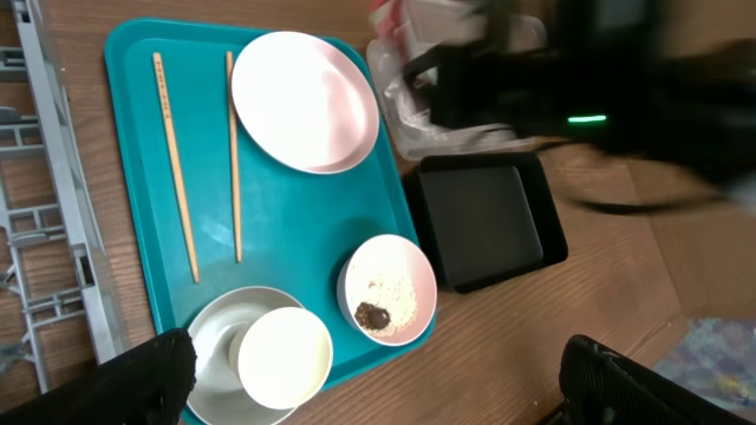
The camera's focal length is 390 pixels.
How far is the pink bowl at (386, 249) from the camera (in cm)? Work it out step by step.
True span ≈ 11.5 cm
Edges: (349, 260), (431, 321)
Span in pixels = √((431 - 349)² + (321 - 260)²) = 102 px
Distance = focal length · true span / span in pixels = 390 · 11.5 / 102 = 44.0 cm
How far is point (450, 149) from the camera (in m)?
0.56
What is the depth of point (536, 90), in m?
0.26
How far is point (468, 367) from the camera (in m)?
0.50
